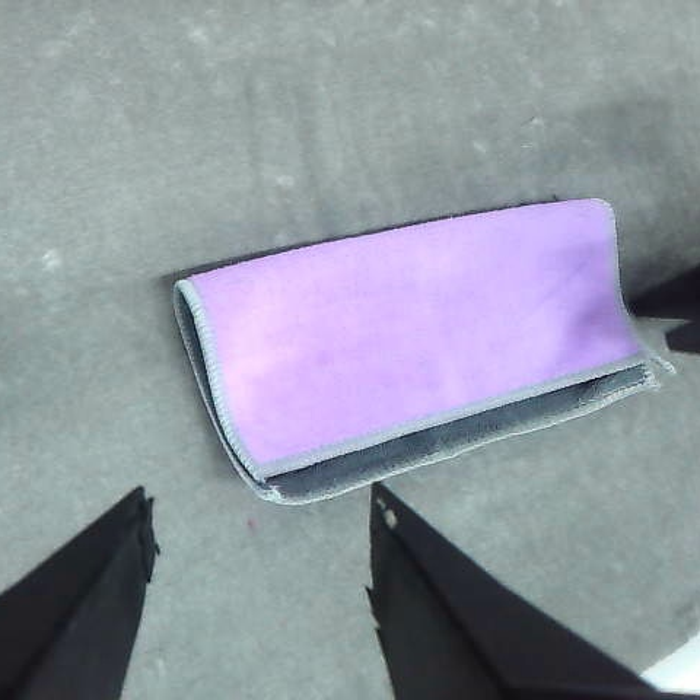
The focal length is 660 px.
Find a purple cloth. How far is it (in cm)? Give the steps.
Position in the image: (346, 341)
Edges: (391, 230), (441, 413)
Size in the image = √((441 - 391)² + (413 - 230)²) = 190 px
True size ≈ 9.7 cm
Distance = focal length × true size / size in the image = 660 × 9.7 / 190 = 33.7 cm
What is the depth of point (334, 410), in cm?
32.1
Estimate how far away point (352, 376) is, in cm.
32.7
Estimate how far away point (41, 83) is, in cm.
32.2
